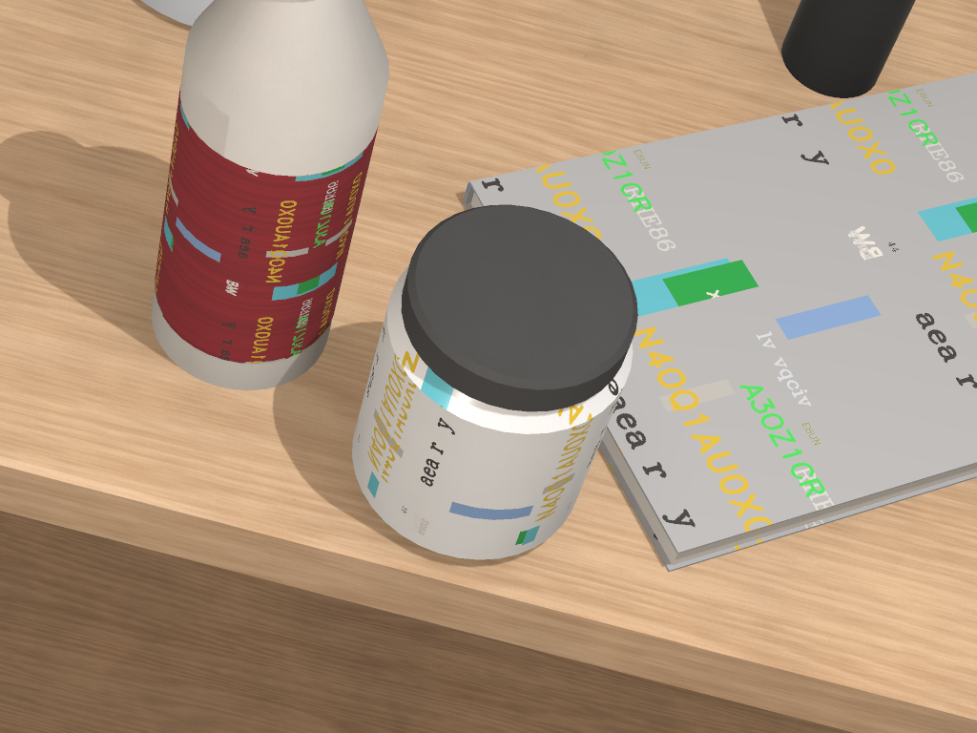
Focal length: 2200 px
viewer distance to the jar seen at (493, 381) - 0.64 meters.
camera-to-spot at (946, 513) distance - 0.76 meters.
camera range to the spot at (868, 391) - 0.77 meters.
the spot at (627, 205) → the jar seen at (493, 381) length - 0.18 meters.
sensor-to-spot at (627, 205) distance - 0.80 meters.
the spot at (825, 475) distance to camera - 0.74 meters.
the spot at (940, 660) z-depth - 0.72 meters.
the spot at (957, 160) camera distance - 0.85 meters.
